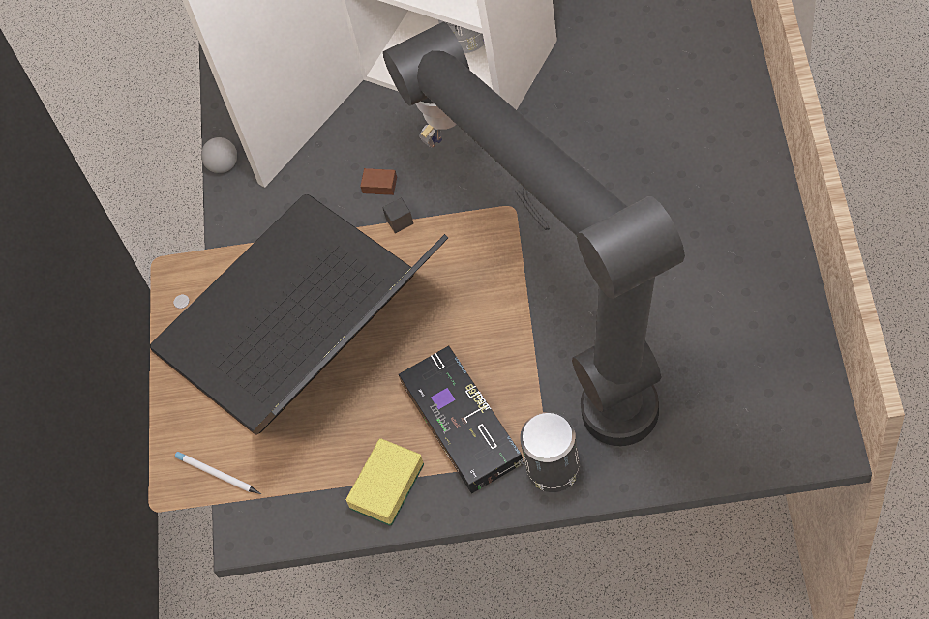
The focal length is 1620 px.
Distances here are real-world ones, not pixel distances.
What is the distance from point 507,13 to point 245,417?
2.318ft

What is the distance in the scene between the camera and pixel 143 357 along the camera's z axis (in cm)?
338.0

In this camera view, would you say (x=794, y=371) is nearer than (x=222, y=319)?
Yes

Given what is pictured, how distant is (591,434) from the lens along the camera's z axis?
2267 mm

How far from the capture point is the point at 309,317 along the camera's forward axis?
2410 millimetres

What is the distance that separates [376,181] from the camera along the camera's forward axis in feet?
8.231

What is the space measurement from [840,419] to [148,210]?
1.941 meters

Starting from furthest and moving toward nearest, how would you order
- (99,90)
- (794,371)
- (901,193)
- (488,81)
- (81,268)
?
(99,90), (901,193), (81,268), (488,81), (794,371)

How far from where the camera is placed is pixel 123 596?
116.95 inches

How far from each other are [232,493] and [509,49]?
2.560 feet

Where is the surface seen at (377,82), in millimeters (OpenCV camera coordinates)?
(-140, -368, 2625)

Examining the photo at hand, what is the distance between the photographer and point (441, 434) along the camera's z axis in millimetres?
2265

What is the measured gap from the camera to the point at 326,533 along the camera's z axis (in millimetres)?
2248

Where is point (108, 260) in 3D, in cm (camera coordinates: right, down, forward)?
(-70.8, -9.7, 322.6)

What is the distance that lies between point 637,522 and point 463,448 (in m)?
0.999

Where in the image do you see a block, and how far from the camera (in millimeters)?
(398, 215), 2453 millimeters

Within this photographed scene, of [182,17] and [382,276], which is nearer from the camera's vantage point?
[382,276]

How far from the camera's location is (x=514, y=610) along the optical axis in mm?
3105
